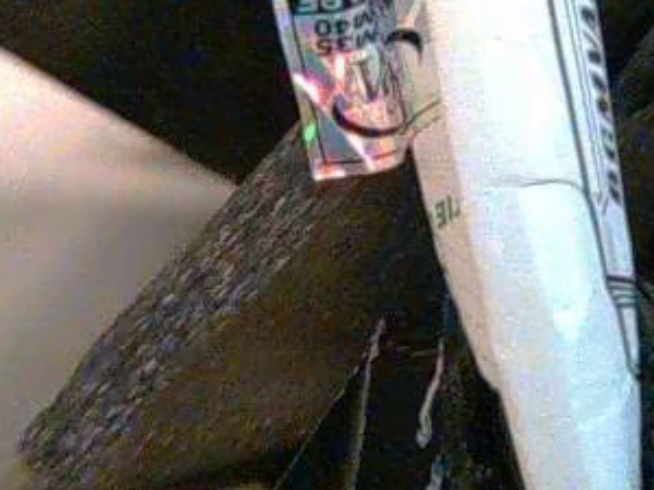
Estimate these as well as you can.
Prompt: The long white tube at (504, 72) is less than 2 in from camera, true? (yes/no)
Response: No.

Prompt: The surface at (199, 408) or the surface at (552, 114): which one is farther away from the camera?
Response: surface at (199, 408)

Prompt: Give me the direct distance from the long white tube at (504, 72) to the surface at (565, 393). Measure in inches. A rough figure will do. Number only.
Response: 1

